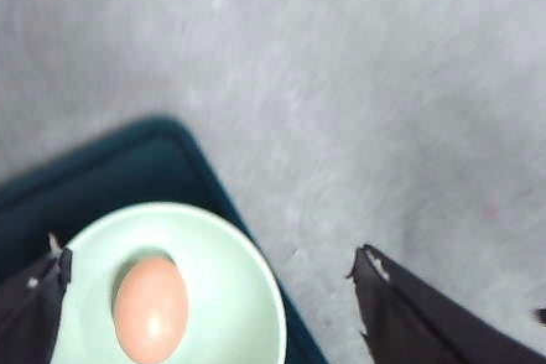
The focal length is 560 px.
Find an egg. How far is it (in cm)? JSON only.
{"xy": [150, 303], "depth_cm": 33.9}
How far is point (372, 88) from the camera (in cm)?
46.3
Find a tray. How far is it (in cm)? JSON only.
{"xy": [147, 161], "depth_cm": 40.1}
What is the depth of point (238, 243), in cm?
33.6
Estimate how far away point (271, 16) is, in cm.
47.4
